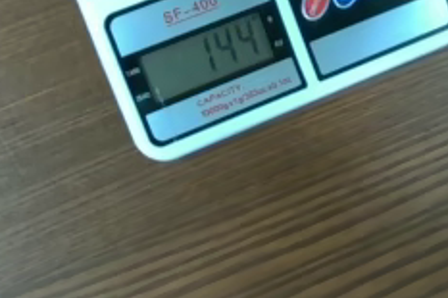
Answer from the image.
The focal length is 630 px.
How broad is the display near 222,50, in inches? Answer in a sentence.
For the display near 222,50, the width is 0.8 in.
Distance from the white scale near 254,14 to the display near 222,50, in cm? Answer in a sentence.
The display near 222,50 and the white scale near 254,14 are 2.0 cm apart.
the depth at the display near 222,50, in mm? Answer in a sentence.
Measured from the camera, the display near 222,50 is 251 mm away.
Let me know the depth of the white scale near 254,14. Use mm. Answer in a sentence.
The estimated depth of the white scale near 254,14 from the camera is 253 mm.
